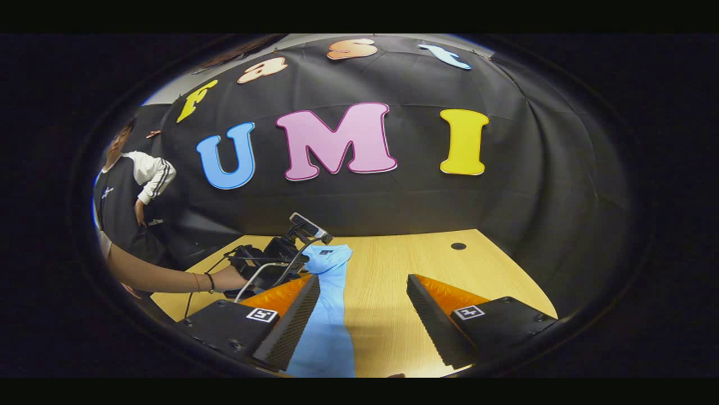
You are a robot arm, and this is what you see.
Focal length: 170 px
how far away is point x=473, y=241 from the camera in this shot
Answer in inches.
21.0 in
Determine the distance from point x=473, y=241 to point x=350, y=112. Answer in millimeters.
654 mm
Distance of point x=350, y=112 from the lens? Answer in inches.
15.2 in
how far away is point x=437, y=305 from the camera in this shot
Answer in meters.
0.085 m
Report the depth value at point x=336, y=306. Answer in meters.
0.333 m
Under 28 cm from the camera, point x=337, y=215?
no
